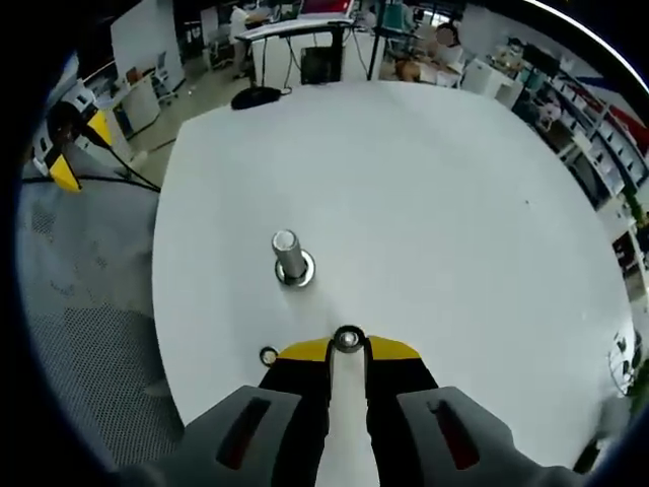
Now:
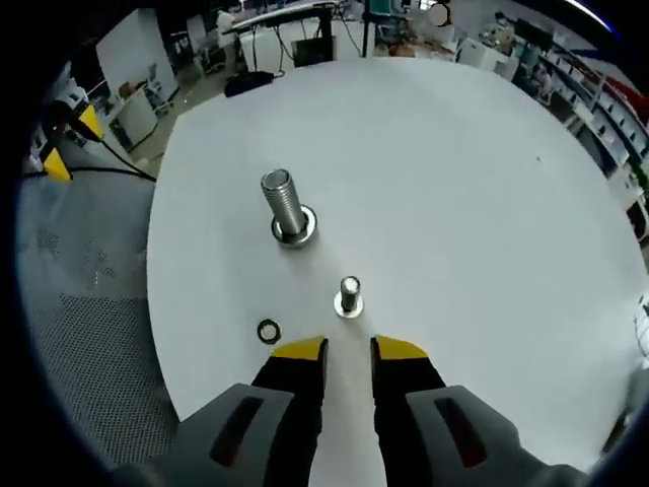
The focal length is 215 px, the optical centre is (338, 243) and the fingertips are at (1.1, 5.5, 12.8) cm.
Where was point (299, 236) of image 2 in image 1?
[299, 280]
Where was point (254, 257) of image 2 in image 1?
[256, 291]
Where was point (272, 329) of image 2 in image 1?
[272, 355]
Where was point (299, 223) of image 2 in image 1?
[300, 269]
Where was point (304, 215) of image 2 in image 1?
[304, 261]
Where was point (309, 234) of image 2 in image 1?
[308, 280]
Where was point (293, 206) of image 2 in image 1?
[296, 257]
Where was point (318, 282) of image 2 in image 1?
[315, 321]
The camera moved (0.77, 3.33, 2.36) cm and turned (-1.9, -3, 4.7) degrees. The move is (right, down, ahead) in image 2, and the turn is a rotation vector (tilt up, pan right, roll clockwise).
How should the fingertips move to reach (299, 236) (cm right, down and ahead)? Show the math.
In image 1: (299, 280)
Lens distortion: small
Without the rotation = (299, 280) rotated by (1.9, 3, -4.7) degrees = (314, 275)
Parallax in y = 275 - 236 = 39 px
Pixels from centre = 275 - 243 = 32 px
Depth = (focal length * move down - pixels from centre * move ahead) / parallax = (215 * 3.33 - 32 * 2.36) / 39 = (715.95 - 75.52) / 39 = 640.43 / 39 = 16.4 cm
Right of the camera = (x - centre x) * depth / focal length = (299 - 338) * 16.4 / 215 = -3.0 cm
Down from the camera = (y - centre y) * depth / focal length = (236 - 243) * 16.4 / 215 = -0.5 cm
Offset = (right, down, depth) - fingertips = (-3.0, -0.5, 16.4) - (1.1, 5.5, 12.8) = (-4.1, -6.0, 3.6) cm
Between the fingers? no
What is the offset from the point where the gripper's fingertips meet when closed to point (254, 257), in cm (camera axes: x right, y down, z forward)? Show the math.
In image 1: (256, 291)
Lens distortion: too large to triangulate
Depth by eye: about 17.2 cm
Right of the camera: about -7.2 cm
Down from the camera: about 1.1 cm
Offset = (right, down, depth) - fingertips = (-7.2, 1.1, 17.2) - (1.1, 5.5, 12.8) = (-8.3, -4.4, 4.4) cm
Between the fingers? no
